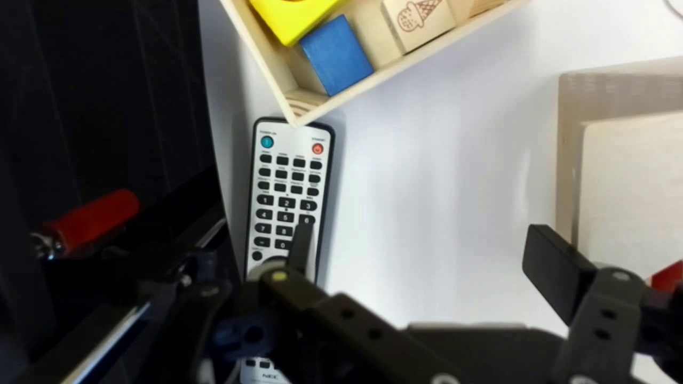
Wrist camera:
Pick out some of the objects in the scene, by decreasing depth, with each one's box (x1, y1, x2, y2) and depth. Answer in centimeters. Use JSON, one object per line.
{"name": "red handled tool", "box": [31, 189, 140, 260], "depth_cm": 24.5}
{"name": "white remote control", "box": [240, 118, 335, 384], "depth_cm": 24.4}
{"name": "blue wooden block", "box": [300, 15, 374, 96], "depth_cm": 22.5}
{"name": "ice cream wooden block", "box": [382, 0, 456, 54], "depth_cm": 20.9}
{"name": "light wooden box", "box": [221, 0, 528, 126], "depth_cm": 20.1}

